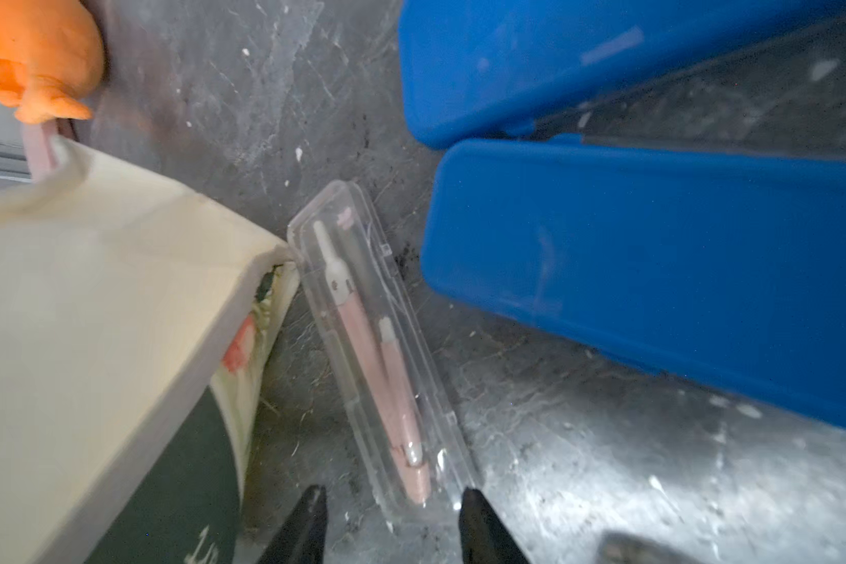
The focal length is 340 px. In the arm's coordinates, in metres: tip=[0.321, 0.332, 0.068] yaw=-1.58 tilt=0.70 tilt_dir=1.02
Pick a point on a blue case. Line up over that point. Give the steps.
Blue case: at (723, 269)
Spot straight below the gripper: (480, 428)
Gap right in the picture: about 0.064 m
Gap up in the picture: about 0.061 m
Picture right, in the arm's axes = (cos(yaw), sin(yaw)) = (cos(-1.58), sin(-1.58)) = (-0.009, -1.000)
Picture up, in the arm's axes = (-sin(yaw), cos(yaw)) = (1.000, -0.009)
Move = gap right * picture right + gap up * picture up = 0.064 * (-0.009, -1.000) + 0.061 * (1.000, -0.009) = (0.060, -0.065) m
Target = tip + move = (0.321, 0.332) + (0.060, -0.065) = (0.381, 0.267) m
Length of the move = sqrt(0.060^2 + (-0.065)^2) = 0.088 m
Lined up before moving (within 0.02 m)? 0.088 >= 0.02, so no
